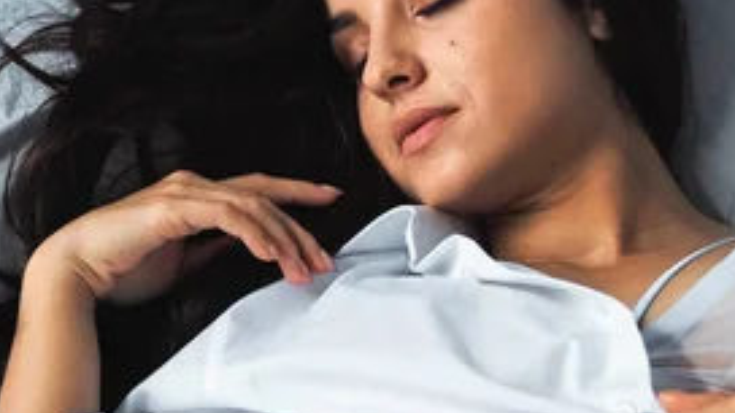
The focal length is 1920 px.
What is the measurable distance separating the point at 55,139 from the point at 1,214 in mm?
72

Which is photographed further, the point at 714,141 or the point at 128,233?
the point at 714,141

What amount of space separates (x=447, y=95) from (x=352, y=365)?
21 cm

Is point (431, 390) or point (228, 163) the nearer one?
point (431, 390)

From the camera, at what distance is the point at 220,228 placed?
4.57ft

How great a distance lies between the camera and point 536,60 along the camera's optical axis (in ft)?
4.63

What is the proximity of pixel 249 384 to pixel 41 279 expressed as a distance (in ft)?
0.59

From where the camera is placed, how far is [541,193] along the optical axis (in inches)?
58.4

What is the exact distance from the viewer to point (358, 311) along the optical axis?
4.43 ft

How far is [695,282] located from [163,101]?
1.47 feet

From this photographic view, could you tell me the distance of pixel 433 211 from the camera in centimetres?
144

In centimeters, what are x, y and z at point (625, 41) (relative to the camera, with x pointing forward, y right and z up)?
(152, 21, 13)

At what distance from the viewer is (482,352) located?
1320 mm

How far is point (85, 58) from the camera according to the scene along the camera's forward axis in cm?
152

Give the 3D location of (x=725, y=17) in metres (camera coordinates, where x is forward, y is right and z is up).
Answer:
(1.66, 0.31, 0.16)

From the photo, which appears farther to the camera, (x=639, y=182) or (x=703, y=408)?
(x=639, y=182)

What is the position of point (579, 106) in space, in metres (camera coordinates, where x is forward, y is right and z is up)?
(1.45, 0.16, 0.08)

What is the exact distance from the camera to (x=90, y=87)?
1506 mm

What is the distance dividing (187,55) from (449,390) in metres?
0.41

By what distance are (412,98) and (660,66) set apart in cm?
27

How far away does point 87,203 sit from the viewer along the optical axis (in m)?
1.50
